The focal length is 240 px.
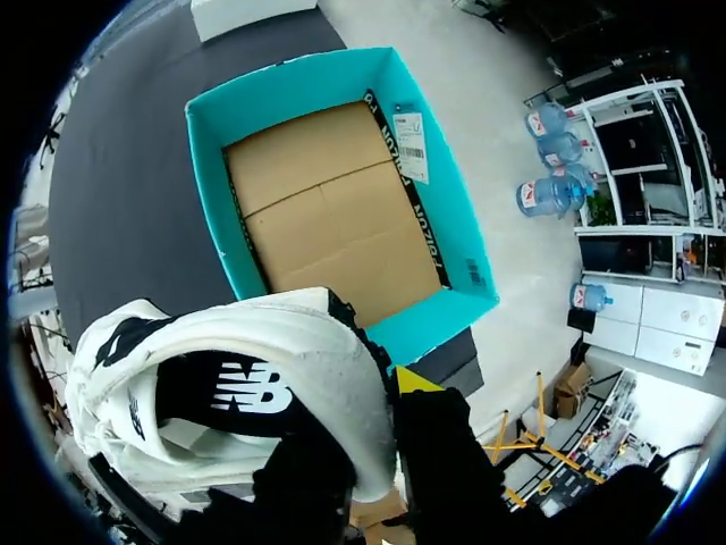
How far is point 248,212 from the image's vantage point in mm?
324

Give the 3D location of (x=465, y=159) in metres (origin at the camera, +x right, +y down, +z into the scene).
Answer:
(0.546, -0.766, 1.318)

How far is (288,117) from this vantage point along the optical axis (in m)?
0.312

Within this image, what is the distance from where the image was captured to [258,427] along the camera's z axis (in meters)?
0.067

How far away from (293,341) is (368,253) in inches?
12.61

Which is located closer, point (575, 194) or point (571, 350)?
point (575, 194)

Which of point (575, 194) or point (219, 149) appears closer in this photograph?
point (219, 149)

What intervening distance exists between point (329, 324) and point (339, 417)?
0.036 m

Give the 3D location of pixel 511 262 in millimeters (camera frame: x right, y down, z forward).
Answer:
(923, -117, 1502)

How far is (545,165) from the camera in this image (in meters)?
1.590

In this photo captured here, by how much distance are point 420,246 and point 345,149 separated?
216 millimetres

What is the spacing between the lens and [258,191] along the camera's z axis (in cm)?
32.5

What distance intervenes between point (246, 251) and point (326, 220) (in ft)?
0.443

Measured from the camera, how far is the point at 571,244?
70.53 inches

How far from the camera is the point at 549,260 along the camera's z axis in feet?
5.469

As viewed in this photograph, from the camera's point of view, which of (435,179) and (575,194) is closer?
(435,179)

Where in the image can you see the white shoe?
[228, 376]

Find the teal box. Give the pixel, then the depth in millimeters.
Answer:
(442, 261), 392 millimeters

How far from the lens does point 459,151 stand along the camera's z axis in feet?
4.265
